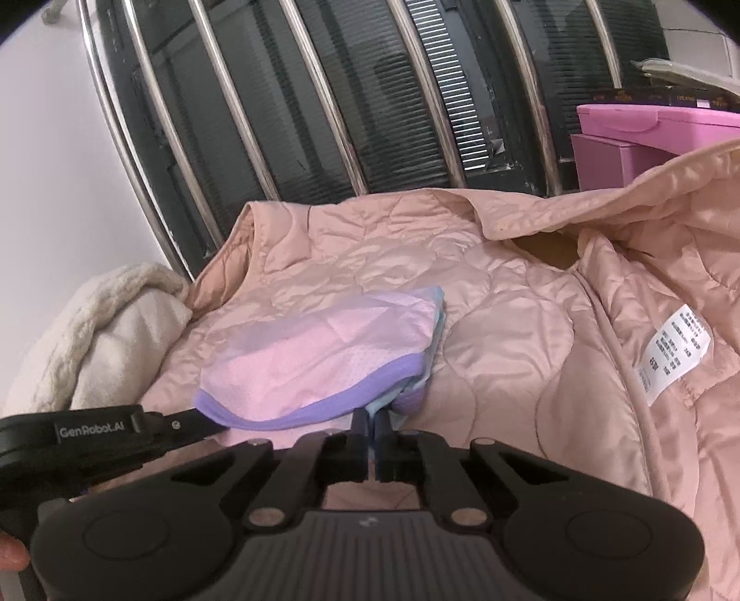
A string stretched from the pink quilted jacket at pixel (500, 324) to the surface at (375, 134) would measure 36.5 cm.
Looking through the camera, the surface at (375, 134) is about 43.2 cm away.
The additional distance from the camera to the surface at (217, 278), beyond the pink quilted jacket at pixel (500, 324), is 24.6 cm.
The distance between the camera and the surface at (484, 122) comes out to 41.9 cm.
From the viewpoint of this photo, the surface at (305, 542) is 4.9 cm away.
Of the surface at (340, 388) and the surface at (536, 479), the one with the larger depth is the surface at (340, 388).
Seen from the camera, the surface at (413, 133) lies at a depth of 43.3 cm.
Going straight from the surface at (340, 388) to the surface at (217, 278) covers 37.3 cm.
